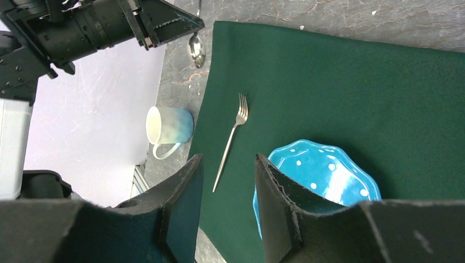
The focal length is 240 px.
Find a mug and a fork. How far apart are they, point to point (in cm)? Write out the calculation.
Mug: pixel (170, 120), depth ≈ 53.9 cm
Fork: pixel (243, 114), depth ≈ 43.8 cm
Difference in the image plane ≈ 16.1 cm
Depth difference = 53.9 − 43.8 = 10.1 cm
Total distance = √(difference in the image plane² + depth difference²) = √(16.1² + 10.1²) = 19.0 cm
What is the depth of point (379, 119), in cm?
26.6
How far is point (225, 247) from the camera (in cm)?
48.2
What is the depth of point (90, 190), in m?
0.847
